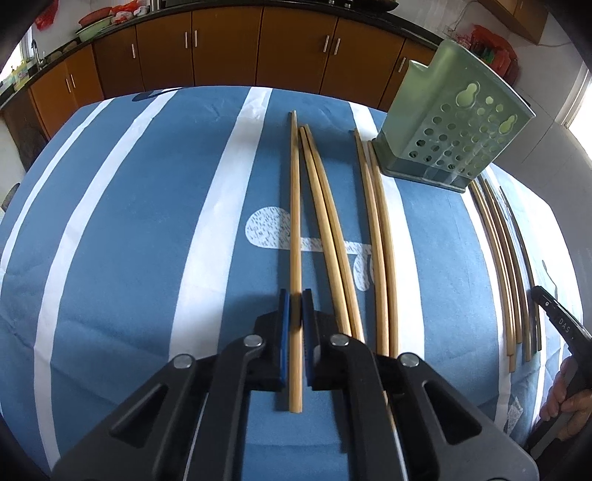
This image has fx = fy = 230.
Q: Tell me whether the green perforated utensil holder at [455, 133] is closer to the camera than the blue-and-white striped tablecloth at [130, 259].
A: No.
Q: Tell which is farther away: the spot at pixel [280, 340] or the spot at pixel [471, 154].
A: The spot at pixel [471, 154].
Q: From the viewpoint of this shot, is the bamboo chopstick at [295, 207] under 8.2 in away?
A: Yes.
